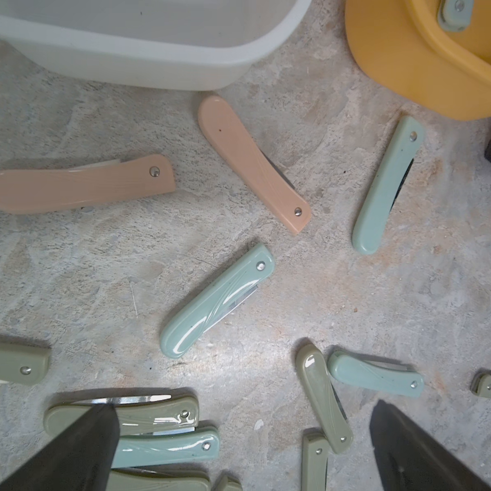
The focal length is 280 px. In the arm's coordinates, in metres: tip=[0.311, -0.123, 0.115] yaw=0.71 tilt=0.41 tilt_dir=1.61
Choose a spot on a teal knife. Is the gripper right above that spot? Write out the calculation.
Teal knife: at (221, 297)
Where the gripper would land: (210, 314)
Offset right in the picture ~ 0.008 m
Offset up in the picture ~ 0.011 m
Picture right, in the arm's axes = (cos(yaw), sin(yaw)) = (cos(0.71), sin(0.71)) = (0.758, 0.652)
Picture up, in the arm's axes = (-sin(yaw), cos(yaw)) = (-0.652, 0.758)
Move = offset right * picture right + offset up * picture up = 0.008 * (0.758, 0.652) + 0.011 * (-0.652, 0.758) = (-0.001, 0.014) m
New position = tip + move = (0.311, -0.123) + (-0.001, 0.014) = (0.310, -0.109) m
Distance to move = sqrt((-0.001)**2 + 0.014**2) = 0.014 m
Lined up (within 0.02 m)? 0.014 < 0.02, so yes
